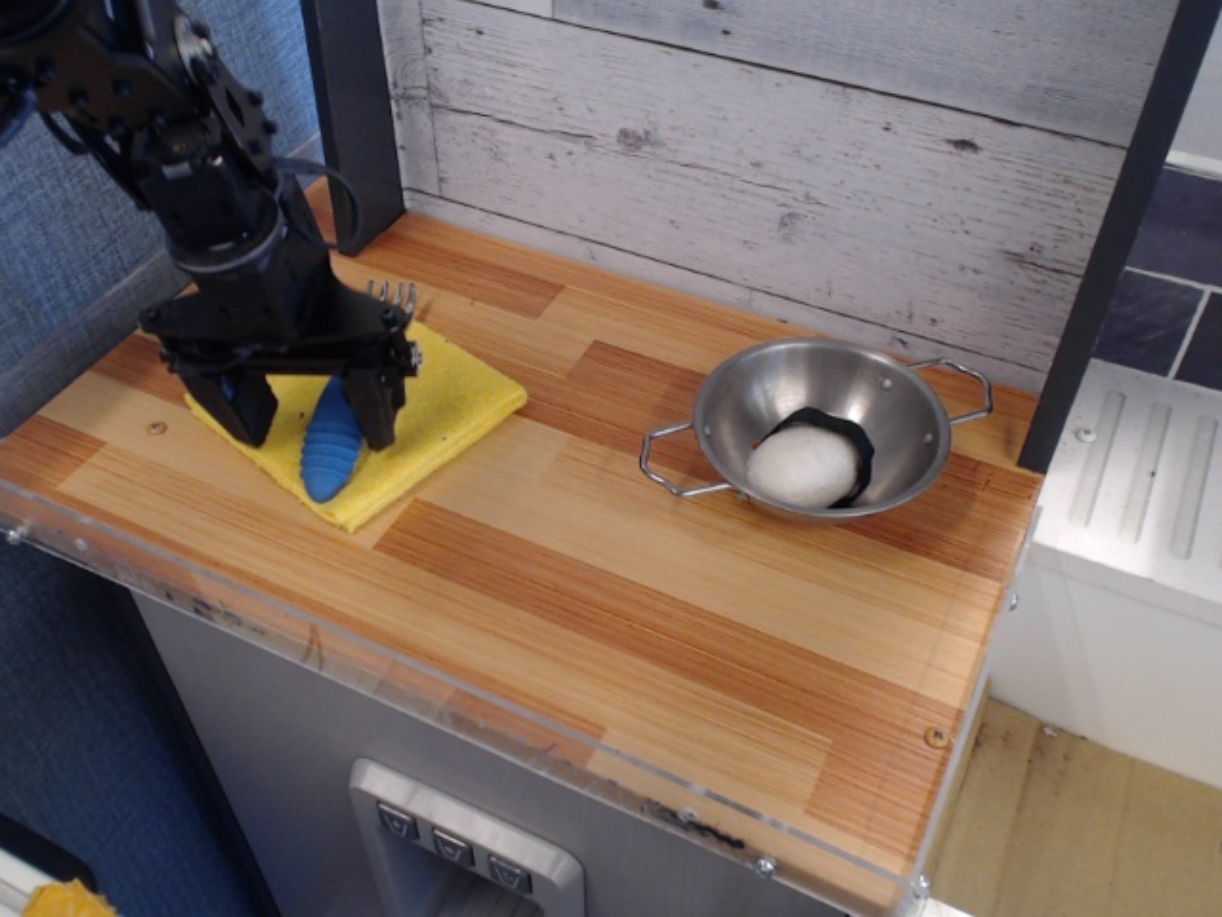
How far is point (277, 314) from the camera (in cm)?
40.5
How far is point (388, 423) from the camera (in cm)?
45.0
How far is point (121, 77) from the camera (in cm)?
29.3
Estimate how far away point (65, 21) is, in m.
0.253
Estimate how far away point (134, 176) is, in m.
0.354
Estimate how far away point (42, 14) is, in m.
0.249
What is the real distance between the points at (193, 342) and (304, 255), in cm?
5.8
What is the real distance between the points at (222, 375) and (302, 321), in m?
0.045
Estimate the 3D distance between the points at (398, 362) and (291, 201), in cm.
6.8
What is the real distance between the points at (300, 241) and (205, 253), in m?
0.043
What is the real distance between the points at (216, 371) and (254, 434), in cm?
4.0
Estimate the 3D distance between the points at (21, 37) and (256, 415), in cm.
23.1
